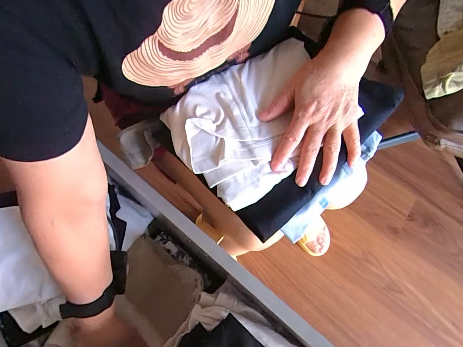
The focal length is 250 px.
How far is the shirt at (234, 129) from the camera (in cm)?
31.1
